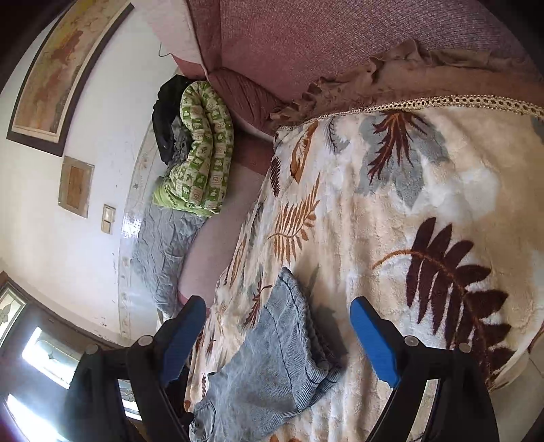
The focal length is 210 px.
Given point column 325, row 91 and point column 386, row 346, return the one closer to the camera. Point column 386, row 346.
Looking at this photo, would you say point column 386, row 104 is nearer to the camera than point column 321, row 396? Nope.
Need depth of point column 290, row 122 from the camera. ~0.510 m.
What's the distance to point column 122, row 344 from the camera position? ~1.175 m.
Judging from the image, how far is point column 386, row 104 from point column 139, row 248? ~1.112 m.
Now find how far point column 325, row 91 is from point column 122, row 344. ~1.945 m.
Kindly provide the distance between point column 290, row 122 and point column 386, row 346. ~0.576 m.
